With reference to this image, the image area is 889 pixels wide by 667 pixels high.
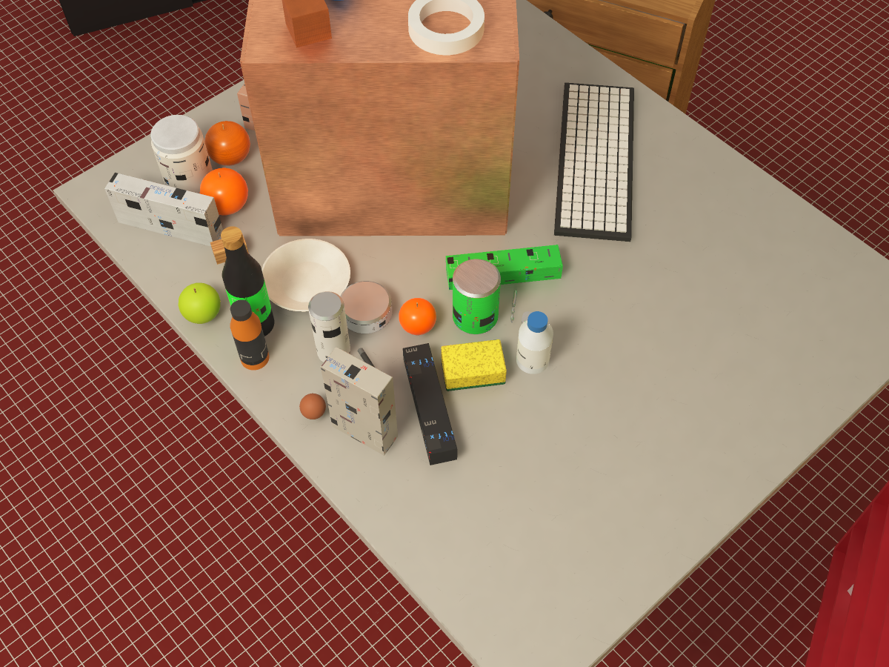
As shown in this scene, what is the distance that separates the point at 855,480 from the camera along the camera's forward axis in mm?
2529

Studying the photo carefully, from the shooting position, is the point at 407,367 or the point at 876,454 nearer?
the point at 407,367

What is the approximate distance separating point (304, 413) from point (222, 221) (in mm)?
426

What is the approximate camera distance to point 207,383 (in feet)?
8.794

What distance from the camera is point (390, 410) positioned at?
1510mm

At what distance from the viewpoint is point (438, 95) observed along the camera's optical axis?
1538 millimetres

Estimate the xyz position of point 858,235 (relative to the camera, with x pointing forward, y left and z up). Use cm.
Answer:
(293.1, -114.3, 27.1)

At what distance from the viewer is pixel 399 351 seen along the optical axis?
5.528 feet

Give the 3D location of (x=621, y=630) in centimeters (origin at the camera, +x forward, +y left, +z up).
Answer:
(144.1, -24.1, -40.3)

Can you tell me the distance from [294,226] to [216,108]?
348 millimetres

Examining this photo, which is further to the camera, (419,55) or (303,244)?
(303,244)

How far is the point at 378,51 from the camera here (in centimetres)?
149.7

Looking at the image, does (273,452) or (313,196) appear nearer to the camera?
(313,196)

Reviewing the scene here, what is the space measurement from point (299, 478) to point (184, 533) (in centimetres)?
29.1

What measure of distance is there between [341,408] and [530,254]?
0.428m

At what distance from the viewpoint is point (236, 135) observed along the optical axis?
184.9cm

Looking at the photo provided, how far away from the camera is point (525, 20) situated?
2.105 meters

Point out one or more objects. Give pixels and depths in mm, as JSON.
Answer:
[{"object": "ball", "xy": [313, 406], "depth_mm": 1589}, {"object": "block", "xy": [307, 21], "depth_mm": 1471}]
